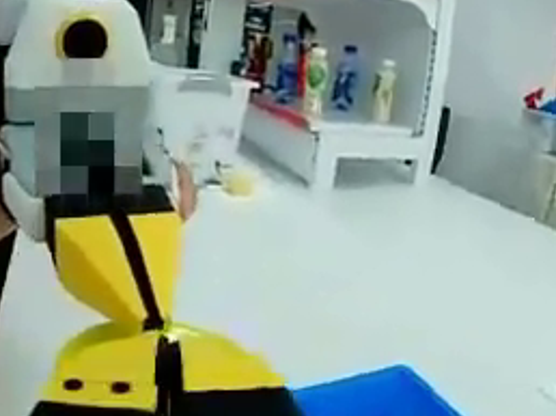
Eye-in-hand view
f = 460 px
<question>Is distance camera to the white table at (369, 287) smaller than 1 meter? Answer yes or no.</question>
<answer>yes</answer>
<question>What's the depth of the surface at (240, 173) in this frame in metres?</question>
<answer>1.088 meters</answer>
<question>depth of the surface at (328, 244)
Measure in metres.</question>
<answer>0.810 meters</answer>
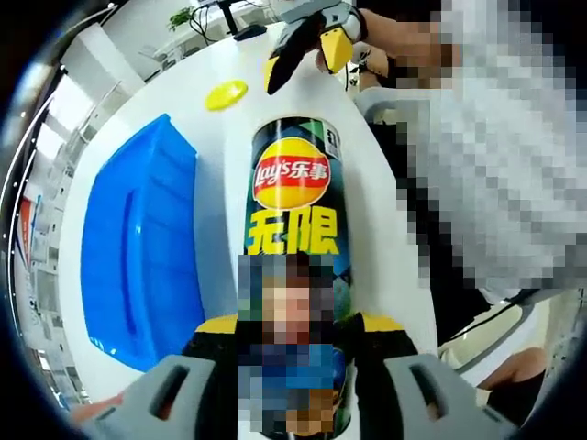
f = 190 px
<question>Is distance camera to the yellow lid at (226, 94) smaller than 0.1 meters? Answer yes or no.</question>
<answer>no</answer>
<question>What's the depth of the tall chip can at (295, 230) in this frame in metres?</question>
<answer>0.087 meters</answer>
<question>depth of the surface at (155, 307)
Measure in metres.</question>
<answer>0.091 meters</answer>
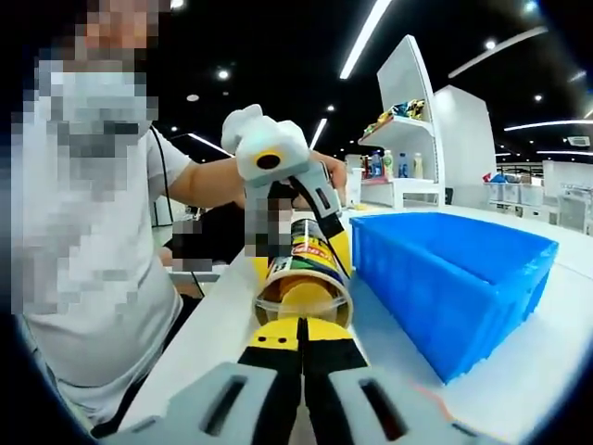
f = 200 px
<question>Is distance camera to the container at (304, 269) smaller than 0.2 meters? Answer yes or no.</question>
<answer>yes</answer>
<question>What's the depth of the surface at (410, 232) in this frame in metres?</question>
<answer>0.266 meters</answer>
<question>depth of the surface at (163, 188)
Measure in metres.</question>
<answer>0.341 meters</answer>
